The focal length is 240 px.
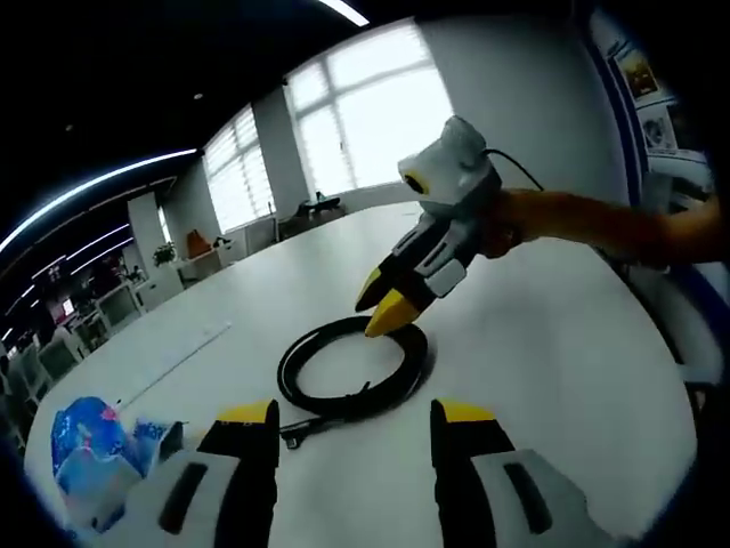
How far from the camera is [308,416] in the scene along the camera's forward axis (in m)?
0.165

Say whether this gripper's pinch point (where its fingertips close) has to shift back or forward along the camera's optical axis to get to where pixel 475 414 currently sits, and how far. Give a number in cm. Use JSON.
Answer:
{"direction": "back", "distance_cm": 3.9}

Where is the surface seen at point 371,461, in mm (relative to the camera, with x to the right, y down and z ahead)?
(7, 104, 121)

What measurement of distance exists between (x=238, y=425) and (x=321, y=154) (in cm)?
290.7

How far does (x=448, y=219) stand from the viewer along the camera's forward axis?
21.4cm

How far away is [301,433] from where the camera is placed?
5.76 inches

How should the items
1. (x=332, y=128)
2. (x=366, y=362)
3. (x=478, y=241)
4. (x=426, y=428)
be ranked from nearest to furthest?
(x=426, y=428)
(x=478, y=241)
(x=366, y=362)
(x=332, y=128)

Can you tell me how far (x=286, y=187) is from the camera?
2869 millimetres

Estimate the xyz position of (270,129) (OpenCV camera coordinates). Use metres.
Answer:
(-1.212, -2.182, 2.582)

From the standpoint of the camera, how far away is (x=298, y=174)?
2.686 m

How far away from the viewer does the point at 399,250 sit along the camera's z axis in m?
0.244

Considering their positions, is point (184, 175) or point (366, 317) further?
point (184, 175)

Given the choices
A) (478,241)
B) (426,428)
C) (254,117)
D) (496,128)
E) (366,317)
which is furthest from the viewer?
(254,117)

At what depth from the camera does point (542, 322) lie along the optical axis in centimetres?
18.9

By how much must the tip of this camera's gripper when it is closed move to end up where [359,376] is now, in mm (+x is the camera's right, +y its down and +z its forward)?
(2, 23, 73)

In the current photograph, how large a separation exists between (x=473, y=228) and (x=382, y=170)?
90.48 inches

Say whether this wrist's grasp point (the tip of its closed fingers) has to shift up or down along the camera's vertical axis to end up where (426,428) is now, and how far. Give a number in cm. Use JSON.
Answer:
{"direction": "down", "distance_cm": 3.9}

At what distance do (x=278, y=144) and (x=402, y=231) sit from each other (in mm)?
2852

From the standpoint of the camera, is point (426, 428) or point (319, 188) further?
point (319, 188)

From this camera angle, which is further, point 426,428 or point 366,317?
point 366,317

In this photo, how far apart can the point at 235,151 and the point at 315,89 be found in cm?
186.7

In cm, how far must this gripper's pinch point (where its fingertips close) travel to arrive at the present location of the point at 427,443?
6.2

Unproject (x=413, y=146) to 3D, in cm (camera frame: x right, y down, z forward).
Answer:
(49.0, -132.1, 190.0)

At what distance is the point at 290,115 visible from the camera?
2.344 meters

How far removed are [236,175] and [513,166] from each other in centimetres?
388.9

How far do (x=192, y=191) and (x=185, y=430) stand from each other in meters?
5.890

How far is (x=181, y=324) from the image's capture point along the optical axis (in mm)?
417
